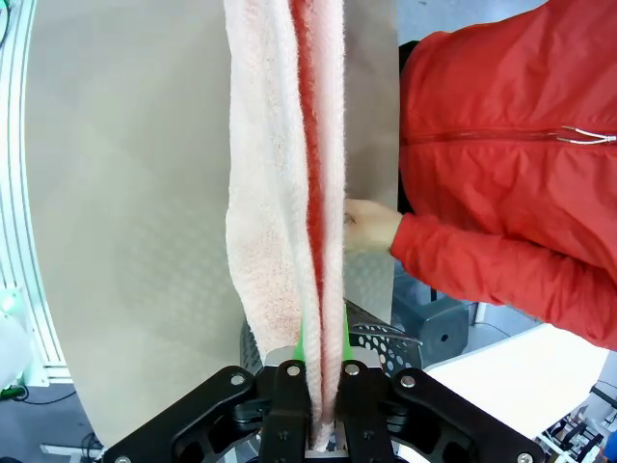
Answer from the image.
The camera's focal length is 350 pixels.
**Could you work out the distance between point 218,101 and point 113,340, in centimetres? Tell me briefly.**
The distance from point 218,101 to point 113,340 is 41.0 cm.

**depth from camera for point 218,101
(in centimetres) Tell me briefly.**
Point 218,101 lies at roughly 45.9 cm from the camera.

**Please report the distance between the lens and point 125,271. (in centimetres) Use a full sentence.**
From the look of it, point 125,271 is 47.4 cm from the camera.

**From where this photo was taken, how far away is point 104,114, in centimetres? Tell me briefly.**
From the lens, point 104,114 is about 41.3 cm away.

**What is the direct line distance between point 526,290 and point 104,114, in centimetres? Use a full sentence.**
A straight line from point 526,290 to point 104,114 would be 60.9 cm long.

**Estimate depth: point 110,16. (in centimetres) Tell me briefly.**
The range from the camera to point 110,16 is 37.5 cm.

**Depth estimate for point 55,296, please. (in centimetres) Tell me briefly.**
Point 55,296 appears at a camera distance of 44.5 cm.

